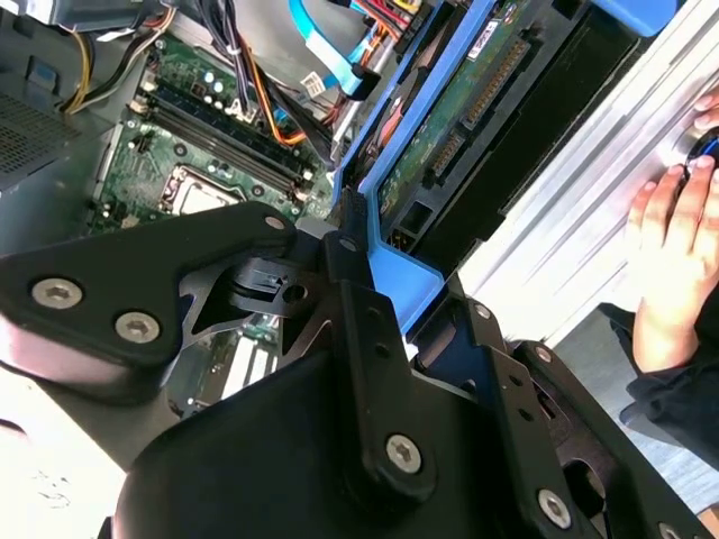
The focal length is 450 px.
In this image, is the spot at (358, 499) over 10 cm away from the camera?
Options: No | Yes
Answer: No
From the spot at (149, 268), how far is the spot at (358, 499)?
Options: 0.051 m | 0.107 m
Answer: 0.051 m
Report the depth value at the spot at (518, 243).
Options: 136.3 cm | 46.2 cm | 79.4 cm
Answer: 46.2 cm
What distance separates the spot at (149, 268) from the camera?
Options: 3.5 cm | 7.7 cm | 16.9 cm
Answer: 7.7 cm
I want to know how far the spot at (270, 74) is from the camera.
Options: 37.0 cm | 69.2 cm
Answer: 37.0 cm
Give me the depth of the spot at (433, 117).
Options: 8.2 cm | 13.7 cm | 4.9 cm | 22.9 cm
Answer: 13.7 cm
